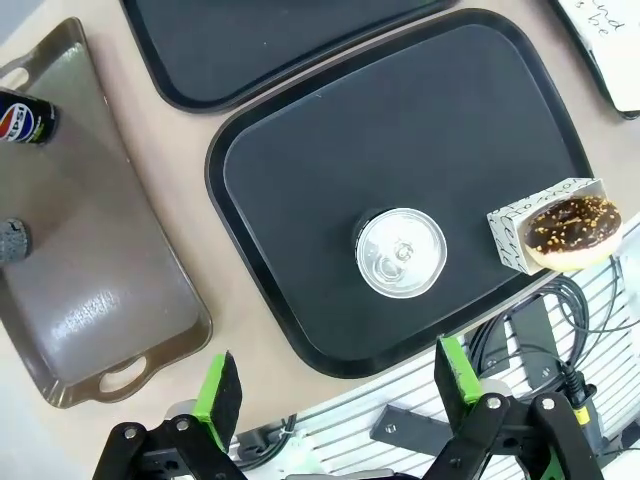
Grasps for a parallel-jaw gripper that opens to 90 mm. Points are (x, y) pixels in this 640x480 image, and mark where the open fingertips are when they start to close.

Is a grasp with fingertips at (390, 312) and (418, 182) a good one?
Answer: Yes

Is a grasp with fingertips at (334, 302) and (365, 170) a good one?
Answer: No

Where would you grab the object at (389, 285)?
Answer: [[358, 291], [428, 201]]

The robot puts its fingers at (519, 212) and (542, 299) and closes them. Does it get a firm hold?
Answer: No

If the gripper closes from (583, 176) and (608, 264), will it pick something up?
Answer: Yes

